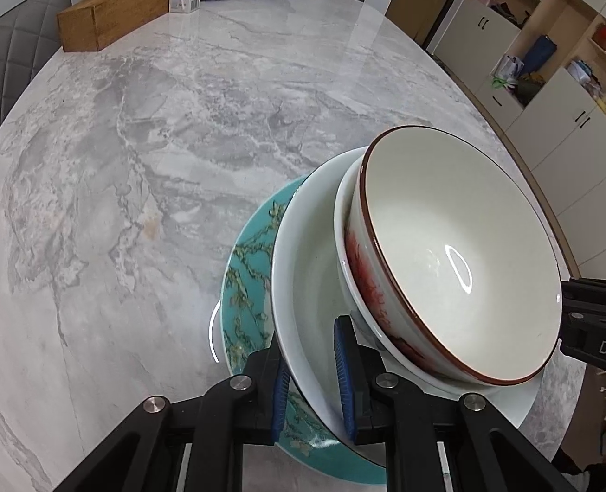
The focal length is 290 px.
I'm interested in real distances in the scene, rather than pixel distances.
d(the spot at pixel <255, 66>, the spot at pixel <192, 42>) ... 0.13 m.
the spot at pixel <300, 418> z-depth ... 0.13 m.
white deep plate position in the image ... <308, 271>
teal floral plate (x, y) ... <248, 271>
